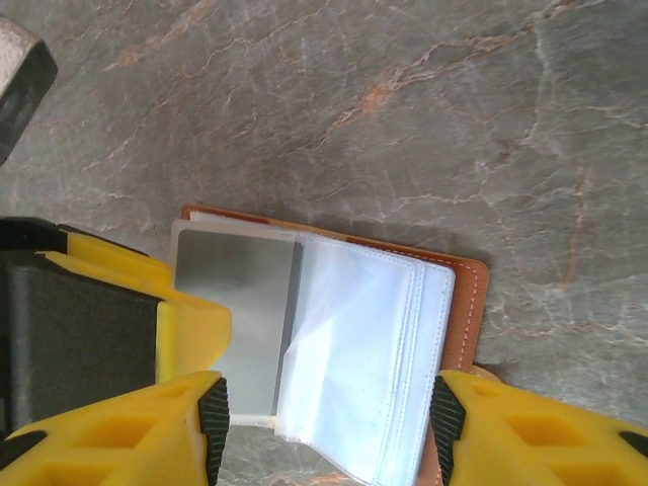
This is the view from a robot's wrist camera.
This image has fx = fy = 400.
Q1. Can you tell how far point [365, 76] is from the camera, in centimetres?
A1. Roughly 16.7 centimetres from the viewpoint.

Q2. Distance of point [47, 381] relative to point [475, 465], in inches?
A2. About 4.1 inches.

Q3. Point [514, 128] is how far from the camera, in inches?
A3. About 5.6 inches from the camera.

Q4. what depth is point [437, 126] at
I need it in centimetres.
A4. 15.5 centimetres or so.

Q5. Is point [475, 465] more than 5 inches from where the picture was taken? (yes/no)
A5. No

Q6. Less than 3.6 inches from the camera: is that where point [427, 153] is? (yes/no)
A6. No

